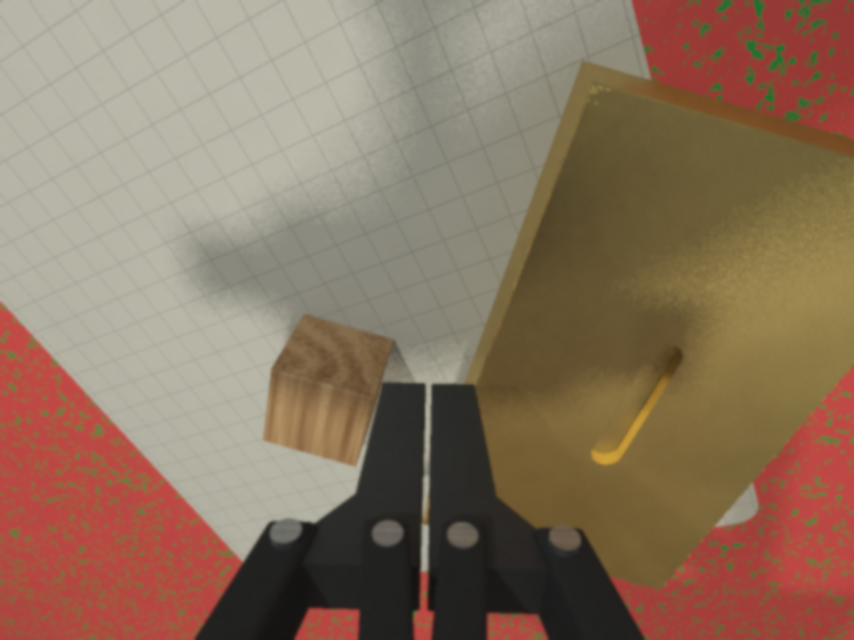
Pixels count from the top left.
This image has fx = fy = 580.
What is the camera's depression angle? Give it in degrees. ~56 degrees.
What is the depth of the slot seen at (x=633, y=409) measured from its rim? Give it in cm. ~0.4 centimeters.
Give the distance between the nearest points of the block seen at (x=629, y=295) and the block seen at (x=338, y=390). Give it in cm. ~2.6 centimeters.
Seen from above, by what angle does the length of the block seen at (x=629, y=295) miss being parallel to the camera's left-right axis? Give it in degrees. ~76 degrees.
